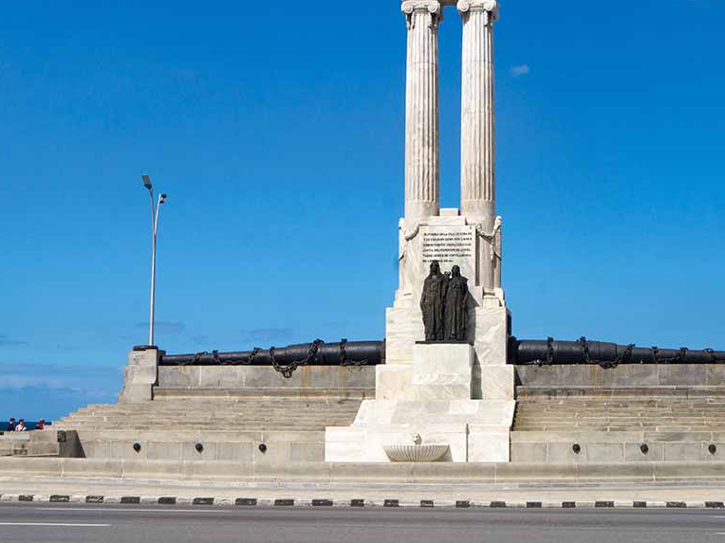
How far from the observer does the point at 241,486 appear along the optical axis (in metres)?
24.7

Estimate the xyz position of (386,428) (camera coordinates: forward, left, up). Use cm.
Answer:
(3016, -62, -401)

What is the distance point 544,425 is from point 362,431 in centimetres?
480

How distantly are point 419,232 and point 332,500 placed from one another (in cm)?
1505

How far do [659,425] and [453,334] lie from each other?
6.48 m

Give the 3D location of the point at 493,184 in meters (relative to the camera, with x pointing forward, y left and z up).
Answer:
(36.09, -4.02, 2.67)

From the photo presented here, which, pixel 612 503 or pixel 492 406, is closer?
pixel 612 503

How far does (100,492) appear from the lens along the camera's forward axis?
22597 millimetres

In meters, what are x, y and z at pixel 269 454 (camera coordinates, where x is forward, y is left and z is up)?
(27.76, 2.18, -4.28)

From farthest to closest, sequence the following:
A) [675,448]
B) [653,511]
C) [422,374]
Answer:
[422,374]
[675,448]
[653,511]

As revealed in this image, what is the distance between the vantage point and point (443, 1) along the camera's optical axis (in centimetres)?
3698

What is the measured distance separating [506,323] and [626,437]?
7083 mm

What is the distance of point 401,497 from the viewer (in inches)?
847

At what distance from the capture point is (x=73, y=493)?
2237 centimetres

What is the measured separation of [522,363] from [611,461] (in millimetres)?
9391

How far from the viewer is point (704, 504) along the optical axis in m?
20.3

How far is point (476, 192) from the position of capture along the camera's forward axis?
35.8 meters

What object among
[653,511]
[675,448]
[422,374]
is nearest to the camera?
[653,511]

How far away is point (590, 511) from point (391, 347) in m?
15.4

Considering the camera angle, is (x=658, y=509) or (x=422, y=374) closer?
(x=658, y=509)

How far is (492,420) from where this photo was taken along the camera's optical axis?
30293 millimetres

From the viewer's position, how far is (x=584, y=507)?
67.4 feet

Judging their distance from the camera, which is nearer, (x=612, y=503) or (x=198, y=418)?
(x=612, y=503)
